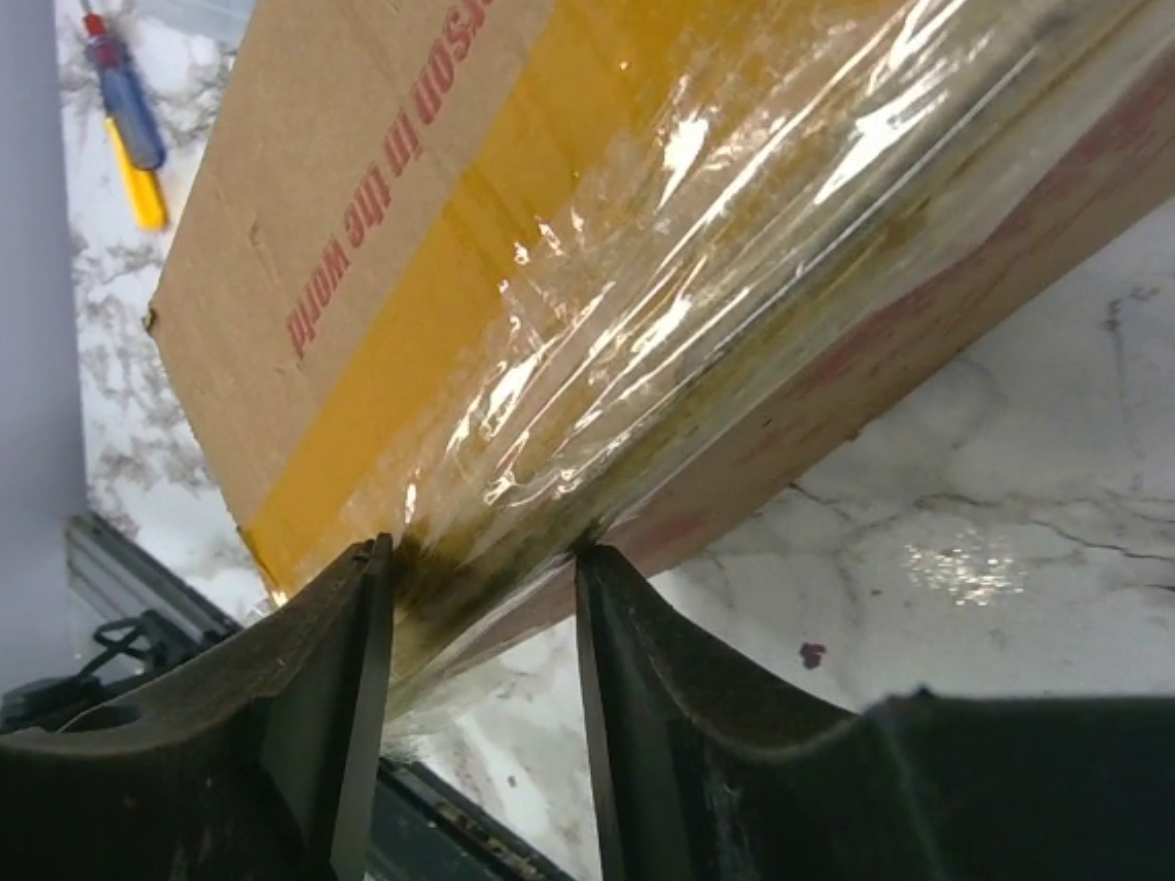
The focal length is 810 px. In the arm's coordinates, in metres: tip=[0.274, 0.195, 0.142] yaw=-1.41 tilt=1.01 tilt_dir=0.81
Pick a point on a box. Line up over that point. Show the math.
Box: at (560, 245)
Spot straight below the gripper: (491, 562)
Offset right in the image ≈ 0.026 m
Offset up in the image ≈ 0.054 m
Image right, in the arm's axes = (cos(yaw), sin(yaw)) = (cos(-1.41), sin(-1.41)) = (0.160, -0.987)
Image up, in the arm's axes = (-sin(yaw), cos(yaw)) = (0.987, 0.160)
Move = offset right × image right + offset up × image up = 0.026 × (0.160, -0.987) + 0.054 × (0.987, 0.160) = (0.057, -0.017) m
Target = tip + move = (0.274, 0.195) + (0.057, -0.017) = (0.331, 0.178) m
Distance to move = √(0.057² + (-0.017)²) = 0.059 m
Lined up before moving (within 0.02 m)? 0.059 ≥ 0.02, so no
